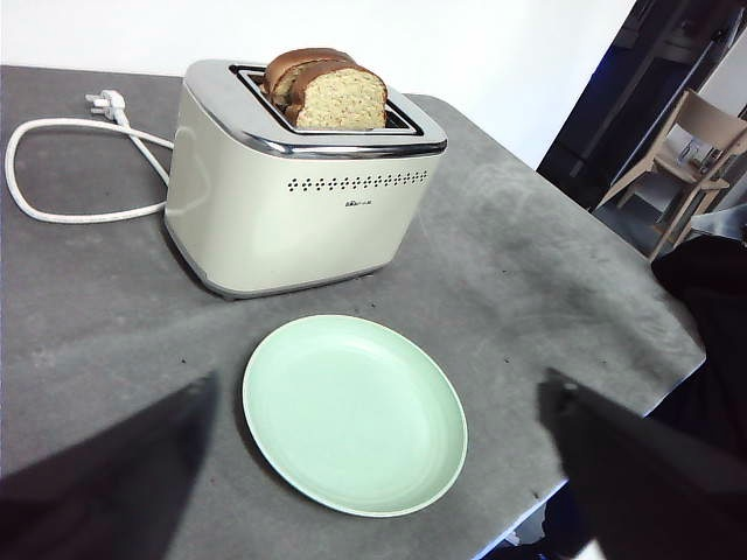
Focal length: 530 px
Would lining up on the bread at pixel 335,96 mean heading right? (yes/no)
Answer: no
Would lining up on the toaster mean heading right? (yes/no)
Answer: no
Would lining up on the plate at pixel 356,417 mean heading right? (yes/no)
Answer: no
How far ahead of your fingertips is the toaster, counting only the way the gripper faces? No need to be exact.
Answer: 326 mm more.
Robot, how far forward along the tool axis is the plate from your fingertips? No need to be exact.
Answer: 279 mm.
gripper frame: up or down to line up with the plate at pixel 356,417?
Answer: Move down.
